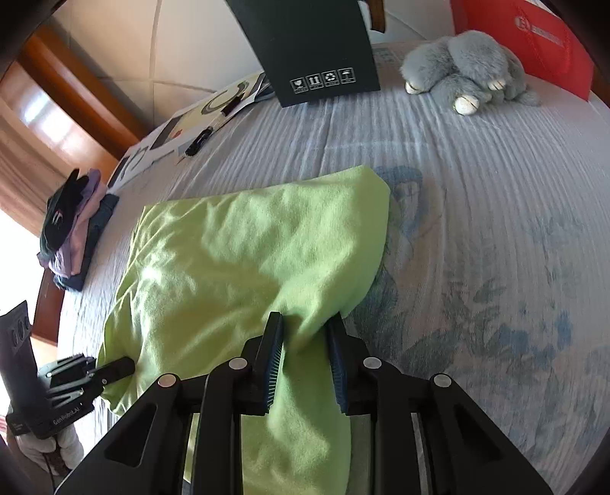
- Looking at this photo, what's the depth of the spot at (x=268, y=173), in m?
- 0.201 metres
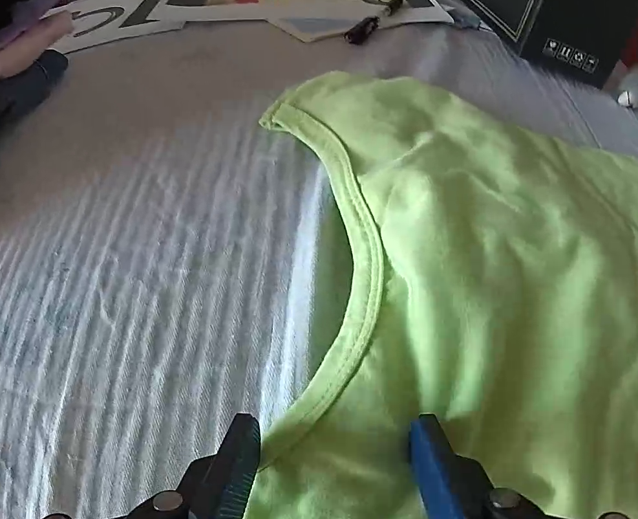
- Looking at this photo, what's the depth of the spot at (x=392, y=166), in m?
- 0.178 metres
